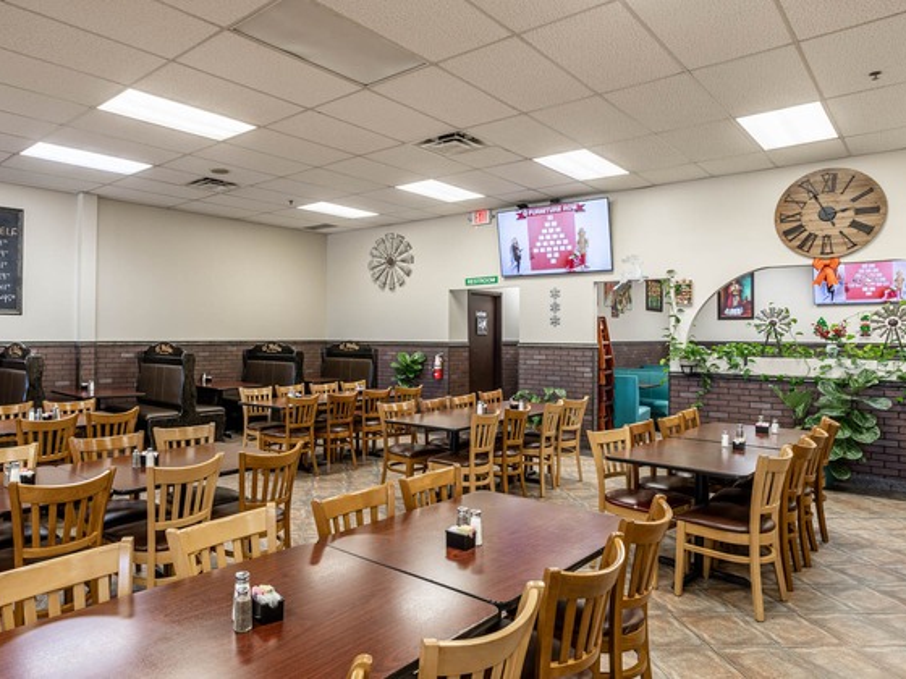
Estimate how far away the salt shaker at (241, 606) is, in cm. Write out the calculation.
Endpoints: (241, 570), (243, 633)
Real size: about 17.1 cm
Size in pixels = sqrt((243 - 241)^2 + (633 - 570)^2) = 63 px
Focal length: about 640 px
Distance from the camera = focal length * real size / size in pixels = 640 * 17.1 / 63 = 173.7 cm
